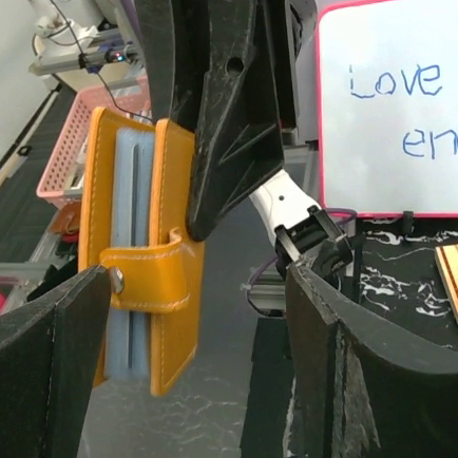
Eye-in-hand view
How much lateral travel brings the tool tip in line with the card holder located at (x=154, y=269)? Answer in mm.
13 millimetres to the left.
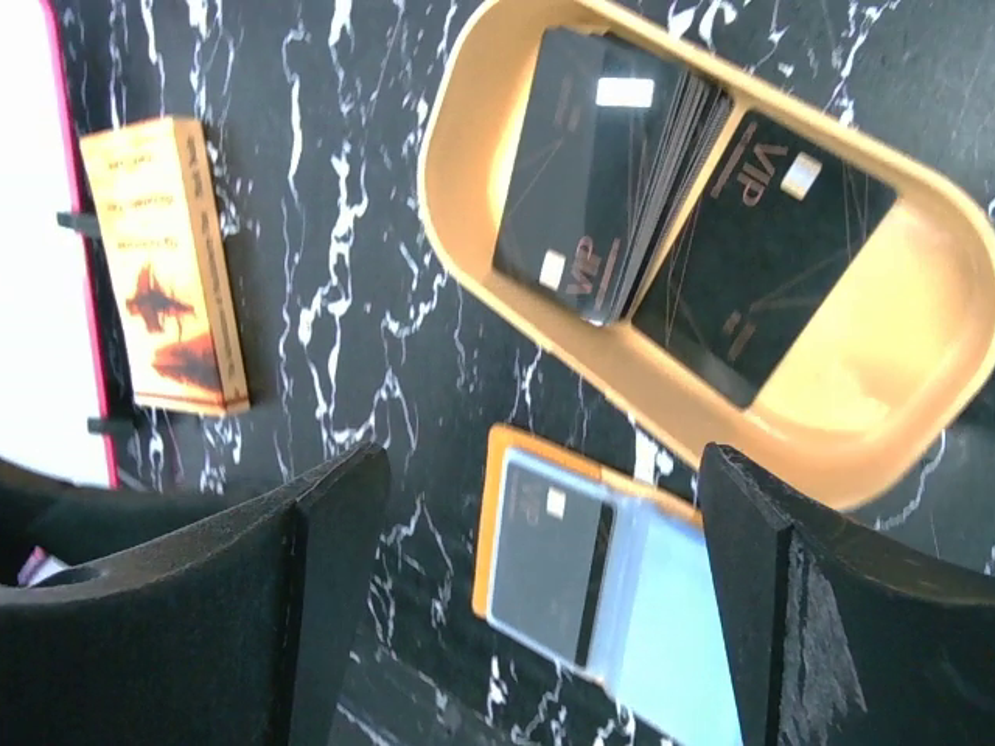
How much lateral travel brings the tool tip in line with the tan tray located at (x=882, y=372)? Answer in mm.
103 millimetres to the right.
